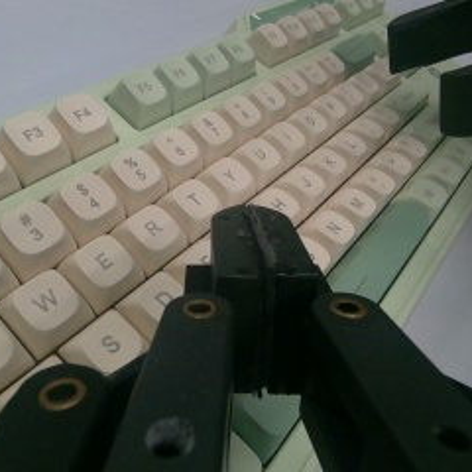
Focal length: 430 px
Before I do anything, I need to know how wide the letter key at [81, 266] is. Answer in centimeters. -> 1.6 cm
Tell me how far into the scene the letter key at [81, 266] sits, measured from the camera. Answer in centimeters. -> 11.0 cm
